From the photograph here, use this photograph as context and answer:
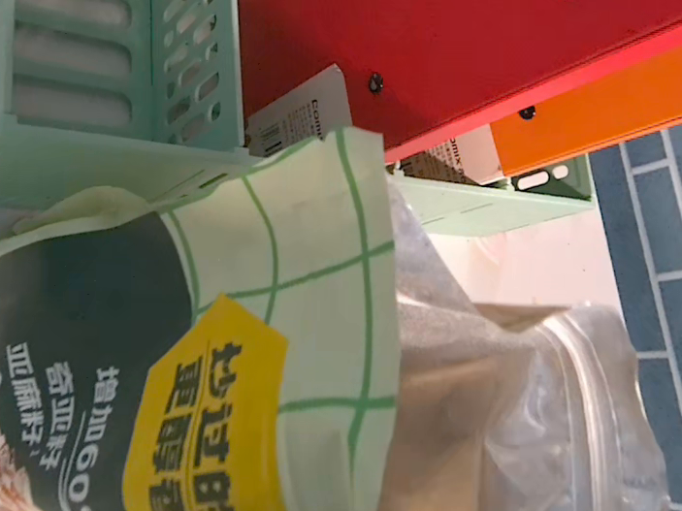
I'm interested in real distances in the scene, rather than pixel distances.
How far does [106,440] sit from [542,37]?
161mm

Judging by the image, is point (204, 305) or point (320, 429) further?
point (204, 305)

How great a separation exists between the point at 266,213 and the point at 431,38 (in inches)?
5.76

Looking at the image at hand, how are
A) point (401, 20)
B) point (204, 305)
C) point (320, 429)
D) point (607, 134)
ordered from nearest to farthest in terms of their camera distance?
1. point (320, 429)
2. point (204, 305)
3. point (401, 20)
4. point (607, 134)

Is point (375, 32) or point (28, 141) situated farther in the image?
point (375, 32)

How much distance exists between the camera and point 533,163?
321mm

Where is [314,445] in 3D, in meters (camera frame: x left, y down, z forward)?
(0.004, 0.025, 0.098)

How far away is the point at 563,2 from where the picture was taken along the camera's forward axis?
193mm

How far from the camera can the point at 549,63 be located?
0.651ft

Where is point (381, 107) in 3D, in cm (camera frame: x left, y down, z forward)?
(-1.7, -5.6, 25.7)

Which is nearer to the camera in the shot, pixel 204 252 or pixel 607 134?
pixel 204 252

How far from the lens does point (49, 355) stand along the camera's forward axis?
0.163 metres

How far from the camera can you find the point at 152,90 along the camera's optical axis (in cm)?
31.8

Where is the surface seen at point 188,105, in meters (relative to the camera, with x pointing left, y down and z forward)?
(0.068, -0.063, 0.286)

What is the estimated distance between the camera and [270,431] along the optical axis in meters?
0.105

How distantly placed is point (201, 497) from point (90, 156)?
147 millimetres

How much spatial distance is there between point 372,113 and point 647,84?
0.124 m

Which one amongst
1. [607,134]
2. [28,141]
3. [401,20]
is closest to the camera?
[28,141]

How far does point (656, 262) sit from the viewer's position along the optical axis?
599 mm

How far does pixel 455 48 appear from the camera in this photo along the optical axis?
227 millimetres

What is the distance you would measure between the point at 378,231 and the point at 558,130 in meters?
0.236

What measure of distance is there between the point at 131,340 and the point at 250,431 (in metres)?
0.042

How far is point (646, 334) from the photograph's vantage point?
612 mm
